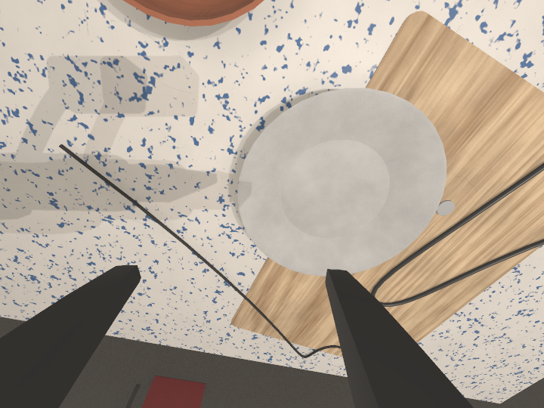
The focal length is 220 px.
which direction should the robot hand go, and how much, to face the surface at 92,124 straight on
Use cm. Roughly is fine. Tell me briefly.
Just 15 cm left and 5 cm up.
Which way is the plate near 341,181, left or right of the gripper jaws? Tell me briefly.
From what I can see, right.
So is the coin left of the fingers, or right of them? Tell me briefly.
Right.
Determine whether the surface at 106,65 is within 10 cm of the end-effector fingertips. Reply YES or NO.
NO
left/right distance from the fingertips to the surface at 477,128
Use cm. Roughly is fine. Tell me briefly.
It's 21 cm right.
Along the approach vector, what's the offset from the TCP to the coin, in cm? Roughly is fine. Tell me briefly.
15 cm in the pointing direction.
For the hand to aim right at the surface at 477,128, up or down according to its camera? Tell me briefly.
Go up.
